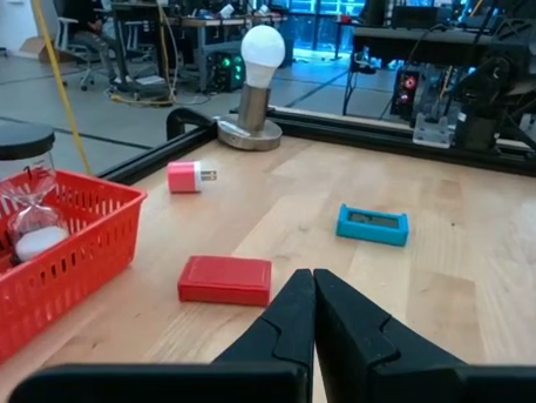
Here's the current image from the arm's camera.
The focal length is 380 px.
**Question:** In photo terms, if a rope tied to the hourglass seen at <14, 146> is pulled leftwards, does the hourglass move away from the centre or toward the centre?
**Answer:** away from the centre

**Question:** Pushing the hourglass rightward: does that bring it nearer the image centre?
**Answer:** yes

**Question:** To crop the hourglass out of the photo while keeping the red block seen at <219, 280>, which edge should you trim from: top or bottom?
**Answer:** top

